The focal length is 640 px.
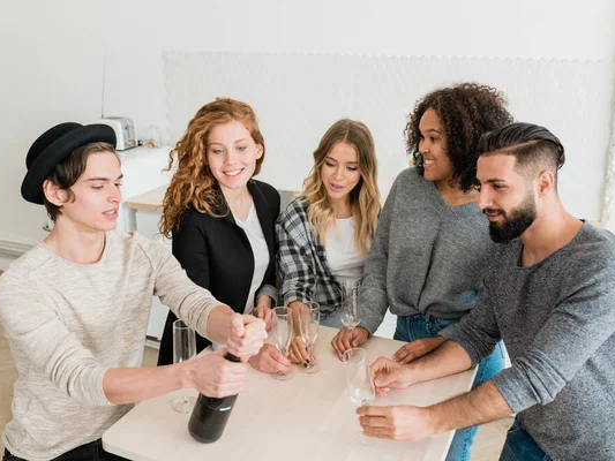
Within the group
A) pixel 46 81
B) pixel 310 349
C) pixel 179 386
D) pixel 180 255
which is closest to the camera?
pixel 179 386

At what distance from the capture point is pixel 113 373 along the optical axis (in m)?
1.48

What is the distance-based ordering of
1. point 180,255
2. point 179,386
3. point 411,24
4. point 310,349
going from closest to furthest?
point 179,386 → point 310,349 → point 180,255 → point 411,24

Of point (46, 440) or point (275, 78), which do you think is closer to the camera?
point (46, 440)

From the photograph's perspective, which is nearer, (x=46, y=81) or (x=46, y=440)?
(x=46, y=440)

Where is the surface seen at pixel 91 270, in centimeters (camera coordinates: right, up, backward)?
(-59, -11, -175)

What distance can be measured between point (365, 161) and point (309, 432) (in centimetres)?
106

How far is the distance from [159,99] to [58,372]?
2815 millimetres

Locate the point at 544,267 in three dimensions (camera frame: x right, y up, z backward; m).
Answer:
(0.61, -0.10, -1.64)

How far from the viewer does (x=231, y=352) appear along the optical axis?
1.44 meters

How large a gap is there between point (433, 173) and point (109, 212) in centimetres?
102

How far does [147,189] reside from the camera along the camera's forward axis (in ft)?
12.3

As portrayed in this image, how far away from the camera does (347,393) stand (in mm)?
1710

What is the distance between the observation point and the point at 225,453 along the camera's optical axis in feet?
4.84

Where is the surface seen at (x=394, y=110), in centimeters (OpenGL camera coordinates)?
(47, 65, -345)

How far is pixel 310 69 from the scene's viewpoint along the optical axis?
359 centimetres

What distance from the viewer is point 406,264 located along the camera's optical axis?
212 cm

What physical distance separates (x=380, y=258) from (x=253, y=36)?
1992 millimetres

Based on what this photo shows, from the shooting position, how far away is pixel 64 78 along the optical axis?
4.22 m

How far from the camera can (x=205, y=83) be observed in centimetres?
386

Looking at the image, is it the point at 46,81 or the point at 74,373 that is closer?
the point at 74,373

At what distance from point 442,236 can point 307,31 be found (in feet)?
6.32

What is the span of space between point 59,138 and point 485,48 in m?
2.28
